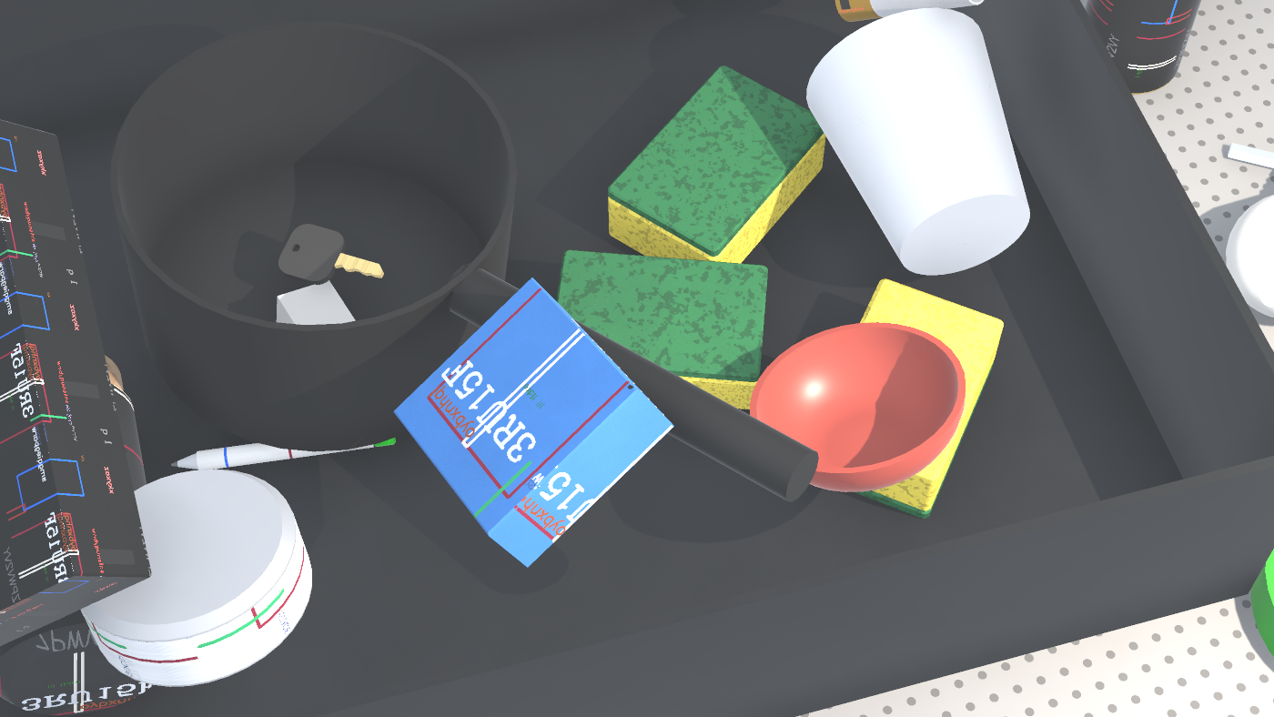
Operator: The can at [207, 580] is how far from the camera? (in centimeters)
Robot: That's 72.8 cm.
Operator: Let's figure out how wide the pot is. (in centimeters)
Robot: That'd be about 16.6 cm.
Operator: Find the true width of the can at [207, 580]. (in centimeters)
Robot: 6.0 cm wide.
